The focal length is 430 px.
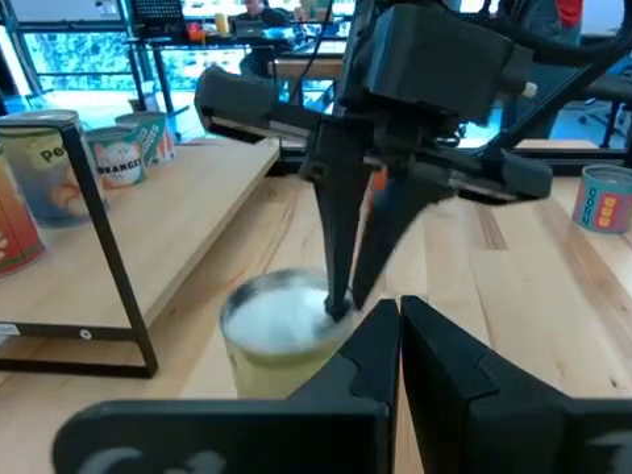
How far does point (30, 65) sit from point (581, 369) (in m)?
4.937

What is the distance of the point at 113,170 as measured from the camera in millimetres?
517

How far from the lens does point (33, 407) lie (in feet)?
0.990

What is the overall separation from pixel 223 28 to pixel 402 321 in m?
3.890

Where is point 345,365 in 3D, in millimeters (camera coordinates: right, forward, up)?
(5, 69, -21)

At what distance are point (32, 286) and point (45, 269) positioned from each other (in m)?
0.024

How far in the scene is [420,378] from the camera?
81 mm

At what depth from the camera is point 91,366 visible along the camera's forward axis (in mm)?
328

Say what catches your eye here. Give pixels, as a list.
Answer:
- can [277, 323]

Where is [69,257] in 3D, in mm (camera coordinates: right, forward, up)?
(-210, 386, -18)

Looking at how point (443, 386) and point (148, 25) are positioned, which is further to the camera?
point (148, 25)

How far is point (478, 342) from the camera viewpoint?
75mm

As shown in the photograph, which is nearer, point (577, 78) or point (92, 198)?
point (92, 198)

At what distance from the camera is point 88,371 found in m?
0.323

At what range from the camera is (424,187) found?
222 millimetres

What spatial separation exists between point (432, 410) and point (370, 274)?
157 millimetres

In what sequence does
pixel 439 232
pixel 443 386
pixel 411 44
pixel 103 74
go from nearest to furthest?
1. pixel 443 386
2. pixel 411 44
3. pixel 439 232
4. pixel 103 74

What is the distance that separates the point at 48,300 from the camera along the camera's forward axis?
33.0 centimetres
